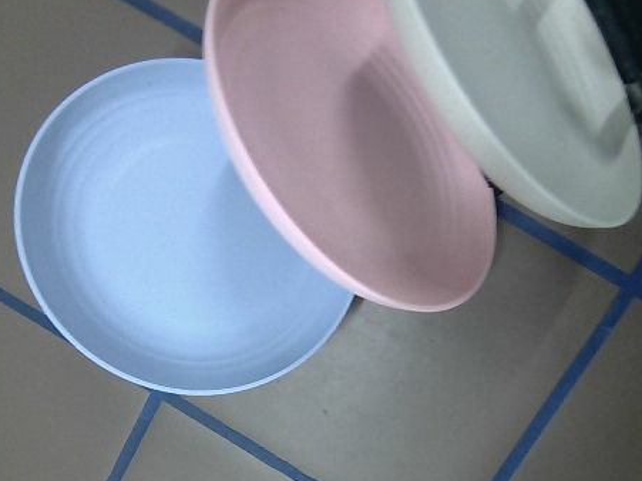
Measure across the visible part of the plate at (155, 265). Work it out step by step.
Actual size ≈ 19.6 cm
Edges: (67, 98), (251, 386)
Size in pixels = sqrt((251 - 67)^2 + (386 - 98)^2) = 342 px
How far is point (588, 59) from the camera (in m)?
0.39
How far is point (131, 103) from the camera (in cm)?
40.0
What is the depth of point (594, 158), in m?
0.38
